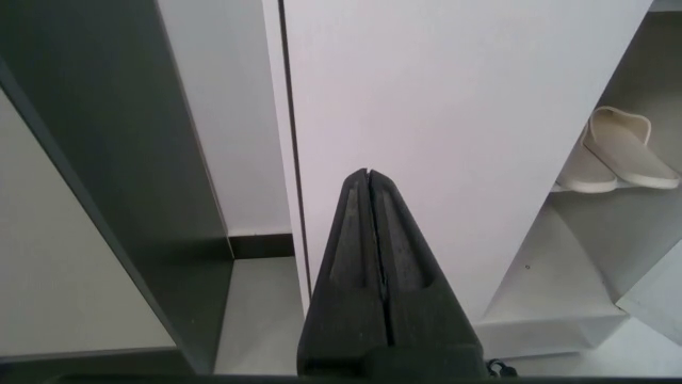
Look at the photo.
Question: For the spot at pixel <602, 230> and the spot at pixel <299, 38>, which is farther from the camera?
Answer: the spot at pixel <602, 230>

